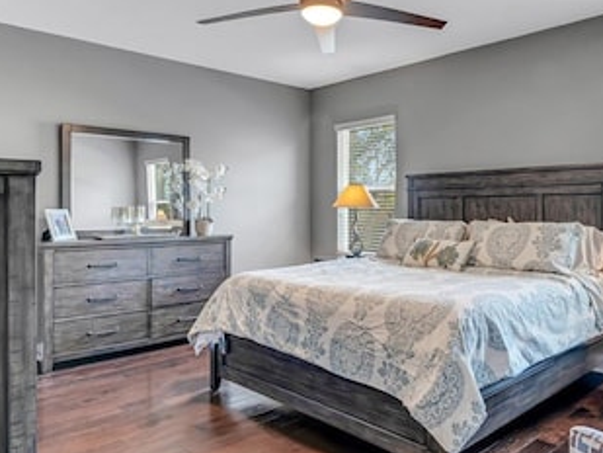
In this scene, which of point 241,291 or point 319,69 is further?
point 319,69

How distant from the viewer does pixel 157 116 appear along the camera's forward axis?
529cm

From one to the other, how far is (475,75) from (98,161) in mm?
3361

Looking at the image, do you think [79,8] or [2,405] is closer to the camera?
[2,405]

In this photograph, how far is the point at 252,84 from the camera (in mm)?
5904

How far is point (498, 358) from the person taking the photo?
2.51 meters

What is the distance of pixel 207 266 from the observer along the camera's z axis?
5.25 meters

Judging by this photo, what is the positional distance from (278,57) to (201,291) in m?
2.26

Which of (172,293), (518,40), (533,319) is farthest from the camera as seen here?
(172,293)

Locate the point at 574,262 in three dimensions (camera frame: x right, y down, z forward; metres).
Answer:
(1.87, 0.25, 3.51)

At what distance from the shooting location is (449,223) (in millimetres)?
4294

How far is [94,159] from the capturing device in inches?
196

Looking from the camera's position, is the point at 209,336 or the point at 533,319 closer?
the point at 533,319

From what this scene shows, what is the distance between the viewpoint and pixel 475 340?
2402mm

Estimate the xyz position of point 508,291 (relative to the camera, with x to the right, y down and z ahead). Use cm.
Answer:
(111, 35, 280)

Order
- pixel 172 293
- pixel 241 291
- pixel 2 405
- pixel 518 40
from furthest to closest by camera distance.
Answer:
pixel 172 293 → pixel 518 40 → pixel 241 291 → pixel 2 405

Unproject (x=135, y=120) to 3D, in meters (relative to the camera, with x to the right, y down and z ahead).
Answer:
(-1.45, -0.97, 5.18)

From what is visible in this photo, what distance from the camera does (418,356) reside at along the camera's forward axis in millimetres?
2426

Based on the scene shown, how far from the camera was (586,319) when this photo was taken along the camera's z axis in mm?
3194

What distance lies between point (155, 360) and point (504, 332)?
10.1 feet

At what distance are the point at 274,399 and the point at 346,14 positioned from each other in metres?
2.21

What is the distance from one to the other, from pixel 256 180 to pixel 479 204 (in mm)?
2482

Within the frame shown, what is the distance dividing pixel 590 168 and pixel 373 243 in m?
2.55
